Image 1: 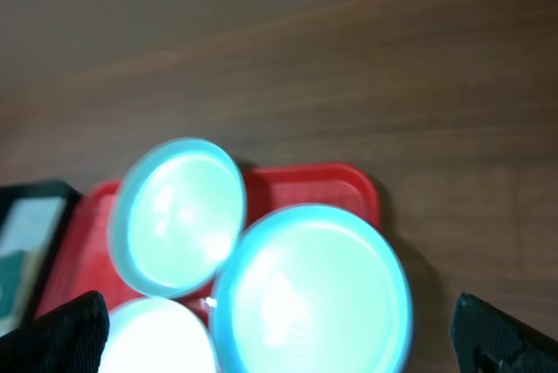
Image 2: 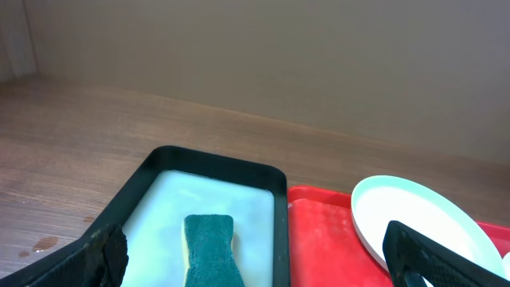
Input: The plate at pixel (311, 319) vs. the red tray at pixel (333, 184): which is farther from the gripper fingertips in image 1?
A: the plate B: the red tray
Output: B
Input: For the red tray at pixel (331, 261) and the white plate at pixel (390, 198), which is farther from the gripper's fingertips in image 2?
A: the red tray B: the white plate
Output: B
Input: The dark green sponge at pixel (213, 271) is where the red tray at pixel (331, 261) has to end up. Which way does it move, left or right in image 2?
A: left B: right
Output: A
